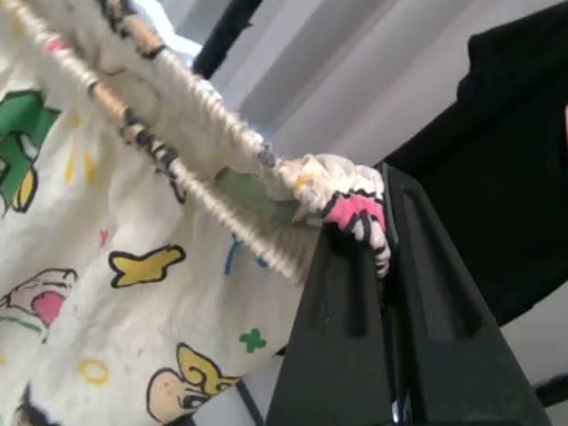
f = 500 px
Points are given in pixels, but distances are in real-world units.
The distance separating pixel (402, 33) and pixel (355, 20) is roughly 13.6cm.
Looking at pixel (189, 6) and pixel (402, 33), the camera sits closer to pixel (402, 33).
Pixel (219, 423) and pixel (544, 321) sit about 71.4cm from each other.
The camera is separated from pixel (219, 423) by 107.0cm.
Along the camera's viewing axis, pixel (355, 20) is 118.2cm out.
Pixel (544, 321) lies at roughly 101.4cm from the camera.
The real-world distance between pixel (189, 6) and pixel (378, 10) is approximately 66.2cm.
